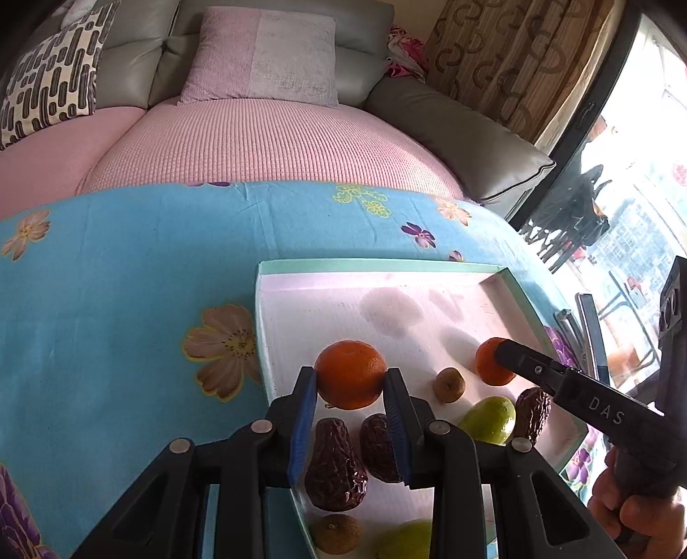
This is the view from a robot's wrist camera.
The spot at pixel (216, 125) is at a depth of 393 millimeters.
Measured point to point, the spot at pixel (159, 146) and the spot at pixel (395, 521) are 524 millimeters apart.
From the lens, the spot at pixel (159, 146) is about 323 millimeters away.
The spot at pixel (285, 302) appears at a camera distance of 206 millimeters.
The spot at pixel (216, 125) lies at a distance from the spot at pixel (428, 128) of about 534 millimeters.
